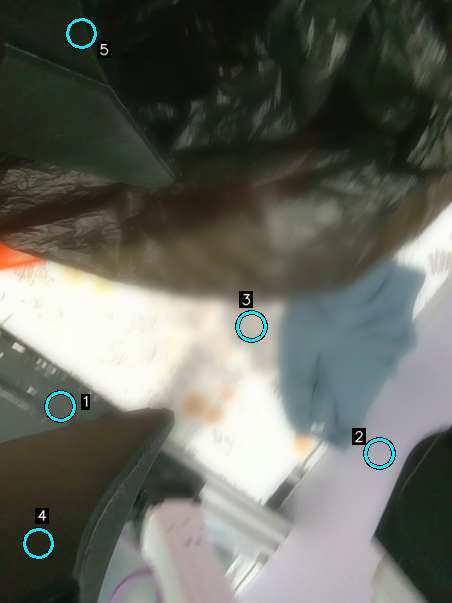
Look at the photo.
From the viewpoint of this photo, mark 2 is 68.6 cm away.
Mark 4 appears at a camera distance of 6.6 cm.
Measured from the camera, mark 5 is 6.5 cm away.
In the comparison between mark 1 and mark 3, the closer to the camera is mark 1.
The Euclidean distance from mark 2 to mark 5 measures 74.7 cm.
